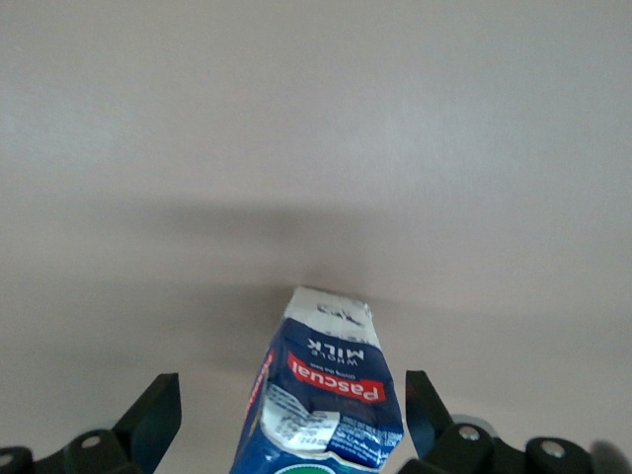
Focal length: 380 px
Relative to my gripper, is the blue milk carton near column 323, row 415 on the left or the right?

right

